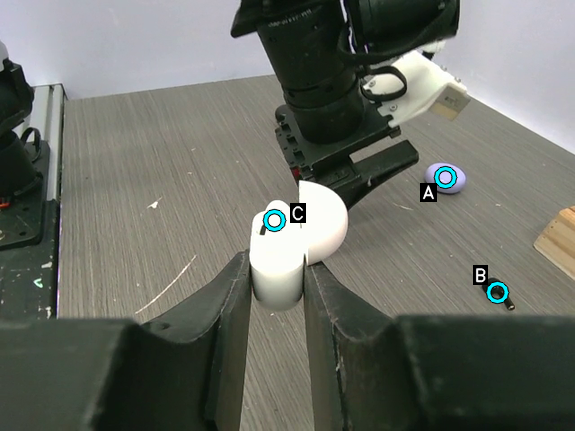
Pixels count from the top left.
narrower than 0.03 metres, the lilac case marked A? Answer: nope
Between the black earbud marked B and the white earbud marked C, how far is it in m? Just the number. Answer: 0.291
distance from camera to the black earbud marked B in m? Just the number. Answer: 0.331
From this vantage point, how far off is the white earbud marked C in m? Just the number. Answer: 0.137
